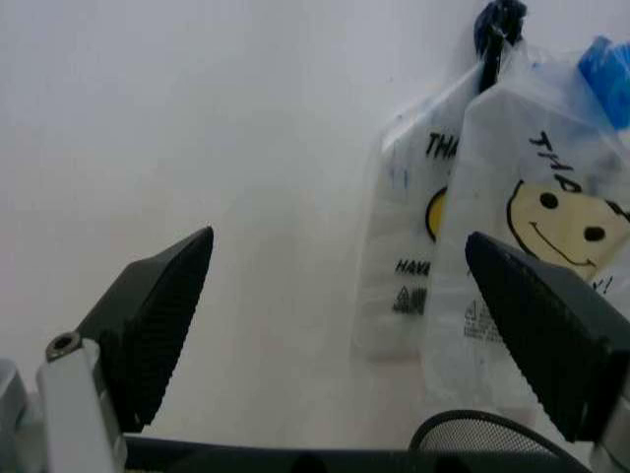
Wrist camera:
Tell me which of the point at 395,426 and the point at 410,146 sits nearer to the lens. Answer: The nearer one is the point at 410,146.
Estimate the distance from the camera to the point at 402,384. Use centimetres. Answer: Depth: 56 centimetres.
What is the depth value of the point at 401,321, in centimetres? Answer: Roughly 53 centimetres from the viewpoint.
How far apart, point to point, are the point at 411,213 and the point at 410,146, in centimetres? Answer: 8 centimetres
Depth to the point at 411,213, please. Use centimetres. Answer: That's 49 centimetres.
